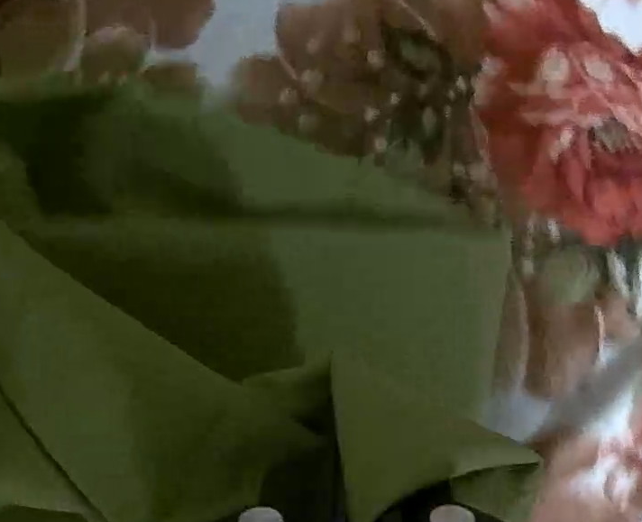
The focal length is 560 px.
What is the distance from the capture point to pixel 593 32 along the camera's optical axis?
250 millimetres

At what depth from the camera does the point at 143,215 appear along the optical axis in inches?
8.02

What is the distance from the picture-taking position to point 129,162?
208 mm

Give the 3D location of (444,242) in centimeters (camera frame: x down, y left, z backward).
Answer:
(-0.7, -4.7, -20.8)

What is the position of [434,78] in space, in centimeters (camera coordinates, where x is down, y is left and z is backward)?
(-8.5, -5.2, -24.4)

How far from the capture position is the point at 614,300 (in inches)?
9.24

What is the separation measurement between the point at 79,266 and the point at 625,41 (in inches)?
11.21

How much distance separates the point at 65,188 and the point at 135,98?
0.046 meters

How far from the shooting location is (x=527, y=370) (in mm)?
232

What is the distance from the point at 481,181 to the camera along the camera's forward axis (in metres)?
0.241

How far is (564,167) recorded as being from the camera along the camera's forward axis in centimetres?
24.0

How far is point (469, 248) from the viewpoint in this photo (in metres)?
0.209

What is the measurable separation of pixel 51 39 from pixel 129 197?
11.6cm

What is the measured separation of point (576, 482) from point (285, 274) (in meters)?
0.167

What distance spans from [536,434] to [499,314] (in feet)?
0.215

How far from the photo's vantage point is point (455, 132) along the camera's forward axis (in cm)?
24.2

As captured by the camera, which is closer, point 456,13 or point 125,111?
point 125,111

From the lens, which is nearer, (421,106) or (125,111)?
(125,111)

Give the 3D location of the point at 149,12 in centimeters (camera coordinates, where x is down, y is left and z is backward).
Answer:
(-12.4, 8.7, -24.8)

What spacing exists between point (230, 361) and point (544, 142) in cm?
17.1

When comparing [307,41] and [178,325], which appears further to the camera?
[307,41]
